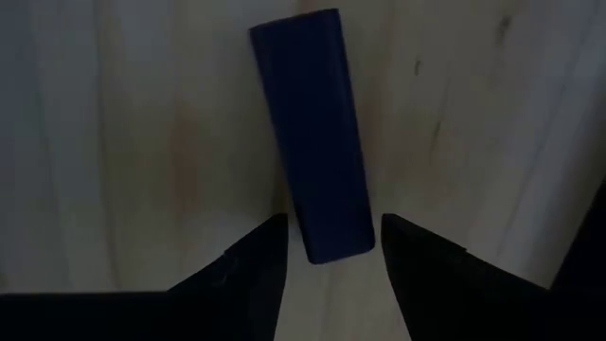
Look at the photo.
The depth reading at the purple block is 9 centimetres.
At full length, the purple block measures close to 8 centimetres.
